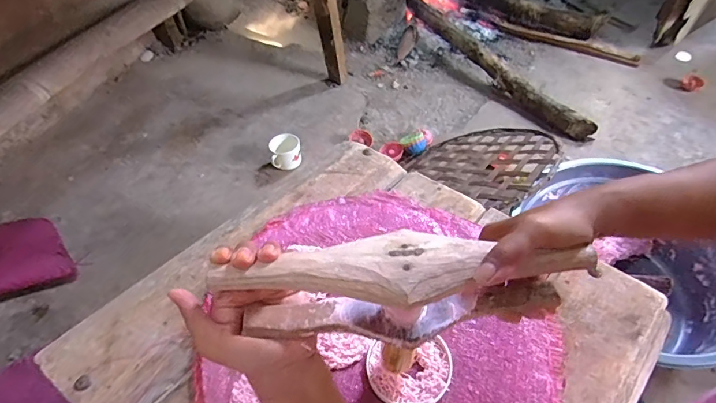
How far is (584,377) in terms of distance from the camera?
444 mm

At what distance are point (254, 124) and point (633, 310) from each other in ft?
3.49

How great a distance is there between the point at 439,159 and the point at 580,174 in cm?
33.6

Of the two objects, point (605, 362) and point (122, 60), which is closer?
point (605, 362)

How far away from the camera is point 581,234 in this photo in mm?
323

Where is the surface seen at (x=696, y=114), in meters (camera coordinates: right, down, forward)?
(0.983, -0.254, 1.219)

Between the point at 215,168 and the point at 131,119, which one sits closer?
the point at 215,168

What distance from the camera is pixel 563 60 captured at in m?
1.42

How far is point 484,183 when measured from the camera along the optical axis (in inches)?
35.35

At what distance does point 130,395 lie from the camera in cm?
44.9

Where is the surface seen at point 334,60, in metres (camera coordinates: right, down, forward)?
(-0.070, -0.435, 1.350)

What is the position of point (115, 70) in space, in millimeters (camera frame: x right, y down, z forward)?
(-793, -428, 1469)

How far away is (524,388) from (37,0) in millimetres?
1455

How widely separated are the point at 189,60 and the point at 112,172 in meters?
0.54

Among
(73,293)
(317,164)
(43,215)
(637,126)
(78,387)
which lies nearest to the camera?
(78,387)

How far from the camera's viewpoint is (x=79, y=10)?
1.29 m

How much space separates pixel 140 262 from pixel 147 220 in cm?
11.7

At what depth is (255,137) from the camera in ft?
4.08

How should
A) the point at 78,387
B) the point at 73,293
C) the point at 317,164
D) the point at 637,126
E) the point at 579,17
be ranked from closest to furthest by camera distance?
the point at 78,387
the point at 317,164
the point at 73,293
the point at 637,126
the point at 579,17

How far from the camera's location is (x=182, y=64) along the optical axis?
1.49 metres

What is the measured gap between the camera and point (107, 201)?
1.08 metres

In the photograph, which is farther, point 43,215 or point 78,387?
point 43,215

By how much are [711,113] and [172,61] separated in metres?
1.71
